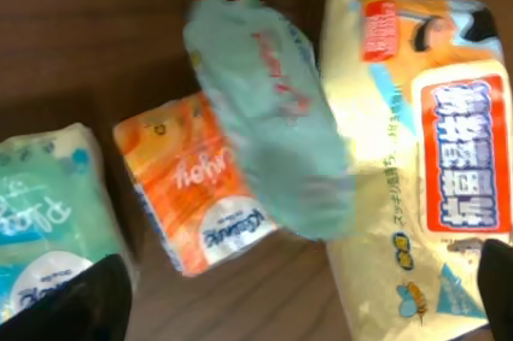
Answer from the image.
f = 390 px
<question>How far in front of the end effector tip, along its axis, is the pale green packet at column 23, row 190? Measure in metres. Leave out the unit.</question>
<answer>0.05</answer>
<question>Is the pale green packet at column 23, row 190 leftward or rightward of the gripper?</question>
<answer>left</answer>
